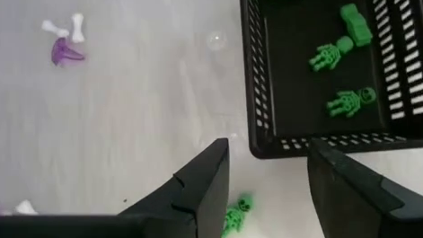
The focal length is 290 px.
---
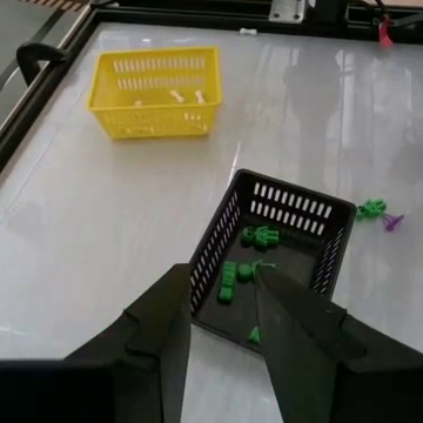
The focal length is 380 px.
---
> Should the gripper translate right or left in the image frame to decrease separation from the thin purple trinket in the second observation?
Right.
